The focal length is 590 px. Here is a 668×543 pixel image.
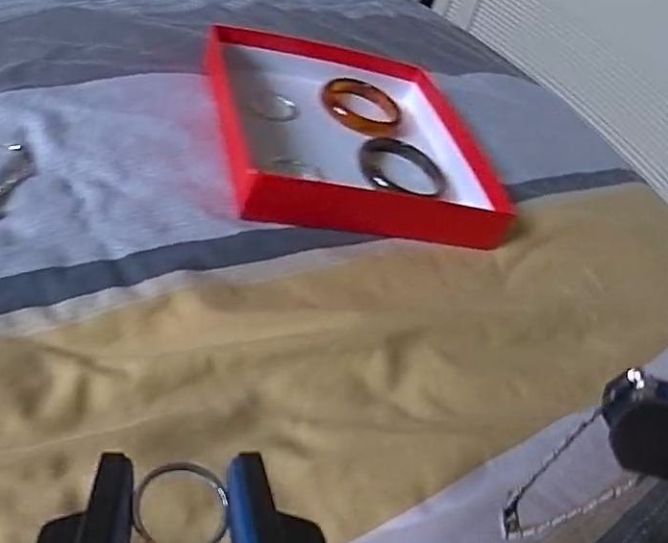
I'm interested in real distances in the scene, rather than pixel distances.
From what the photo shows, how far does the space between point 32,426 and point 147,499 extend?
59 mm

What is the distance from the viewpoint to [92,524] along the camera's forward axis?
0.084 meters

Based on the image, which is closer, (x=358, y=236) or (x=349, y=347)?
(x=349, y=347)

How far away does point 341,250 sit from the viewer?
1.225ft

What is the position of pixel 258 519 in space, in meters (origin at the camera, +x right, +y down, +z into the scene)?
(-0.011, 0.041, 0.090)

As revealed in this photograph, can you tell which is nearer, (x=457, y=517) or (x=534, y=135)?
(x=457, y=517)

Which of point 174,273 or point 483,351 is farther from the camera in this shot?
point 483,351

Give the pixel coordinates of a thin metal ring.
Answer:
(179,512)

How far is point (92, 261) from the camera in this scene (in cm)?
29.6

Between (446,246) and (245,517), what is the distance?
34.8 cm

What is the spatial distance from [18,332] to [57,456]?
0.070 m

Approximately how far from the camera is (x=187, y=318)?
292 mm

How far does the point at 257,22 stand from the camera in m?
0.585

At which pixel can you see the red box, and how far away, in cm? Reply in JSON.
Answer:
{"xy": [369, 217], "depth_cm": 38.4}

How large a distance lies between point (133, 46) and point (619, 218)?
496mm

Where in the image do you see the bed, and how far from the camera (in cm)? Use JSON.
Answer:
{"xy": [95, 361], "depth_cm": 25.5}

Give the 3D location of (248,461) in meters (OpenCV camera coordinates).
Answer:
(-0.016, 0.037, 0.110)

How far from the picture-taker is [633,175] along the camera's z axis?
0.682 meters

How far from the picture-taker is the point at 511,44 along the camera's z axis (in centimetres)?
145.4

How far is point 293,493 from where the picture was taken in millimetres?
248
